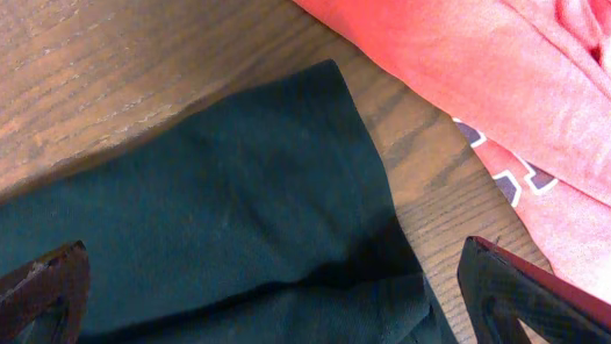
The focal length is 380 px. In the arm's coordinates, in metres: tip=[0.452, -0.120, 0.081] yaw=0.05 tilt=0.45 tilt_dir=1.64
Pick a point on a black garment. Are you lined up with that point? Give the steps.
Black garment: pixel (234, 222)
Spot straight below the gripper: (273, 211)
Offset right in the picture ≈ -0.018 m
Offset up in the picture ≈ -0.006 m
Picture right, in the arm's axes = (cos(yaw), sin(yaw)) = (cos(0.05), sin(0.05)) = (0.999, 0.050)
Picture up, in the arm's axes = (-sin(yaw), cos(yaw)) = (-0.050, 0.999)
Move = offset right × picture right + offset up × picture up = -0.018 × (0.999, 0.050) + (-0.006) × (-0.050, 0.999) = (-0.018, -0.007) m
Goal = tip + move = (0.452, -0.120) + (-0.018, -0.007) = (0.434, -0.127) m
Length of the move = √((-0.018)² + (-0.007)²) = 0.019 m
Lined up (within 0.02 m)? 0.019 < 0.02, so yes
